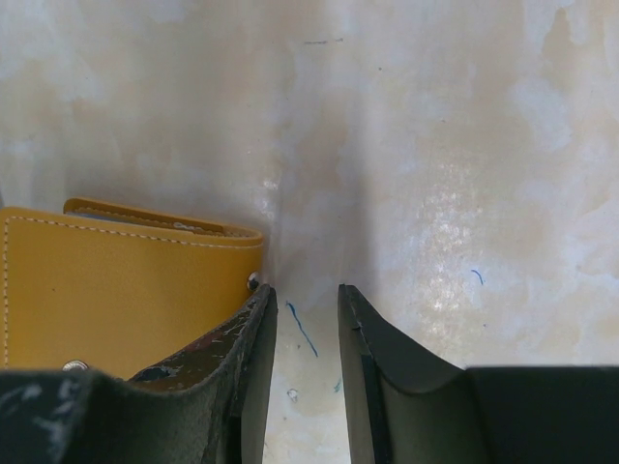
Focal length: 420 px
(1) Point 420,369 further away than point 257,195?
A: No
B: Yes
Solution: A
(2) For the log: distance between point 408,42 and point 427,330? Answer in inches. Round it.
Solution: 4 inches
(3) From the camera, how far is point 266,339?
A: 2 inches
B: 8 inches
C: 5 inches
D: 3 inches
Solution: C
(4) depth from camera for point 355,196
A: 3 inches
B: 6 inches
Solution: B
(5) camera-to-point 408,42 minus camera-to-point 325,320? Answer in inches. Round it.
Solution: -1 inch
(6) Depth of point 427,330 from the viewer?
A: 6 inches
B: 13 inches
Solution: A
